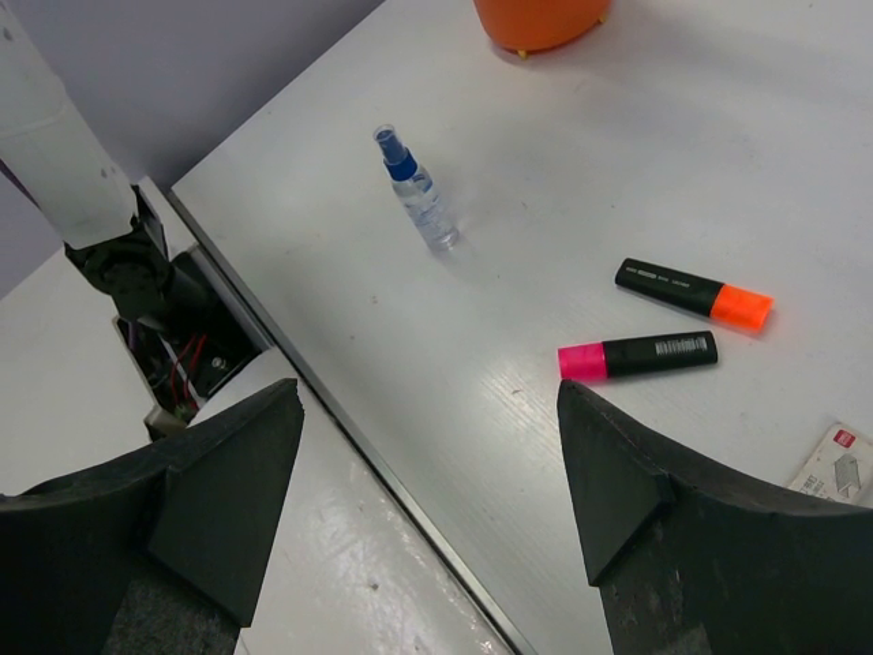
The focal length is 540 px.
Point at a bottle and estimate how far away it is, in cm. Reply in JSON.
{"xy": [411, 178], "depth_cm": 41.8}
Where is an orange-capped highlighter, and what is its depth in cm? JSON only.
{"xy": [741, 307], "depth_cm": 35.5}
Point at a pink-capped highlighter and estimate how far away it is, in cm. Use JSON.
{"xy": [589, 362], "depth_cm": 37.3}
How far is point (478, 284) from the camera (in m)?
0.457
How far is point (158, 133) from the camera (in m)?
0.697
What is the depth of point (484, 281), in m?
0.455
